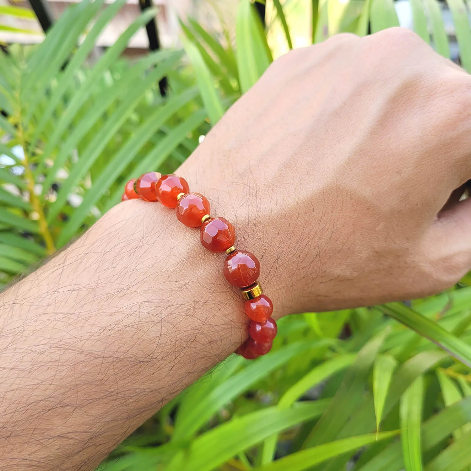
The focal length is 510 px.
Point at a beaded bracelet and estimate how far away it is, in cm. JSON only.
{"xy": [214, 242], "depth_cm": 14.5}
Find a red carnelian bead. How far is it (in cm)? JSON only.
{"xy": [241, 269], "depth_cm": 14.2}
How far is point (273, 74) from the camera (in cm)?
17.9
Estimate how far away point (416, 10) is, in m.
0.19
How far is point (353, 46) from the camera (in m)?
0.17
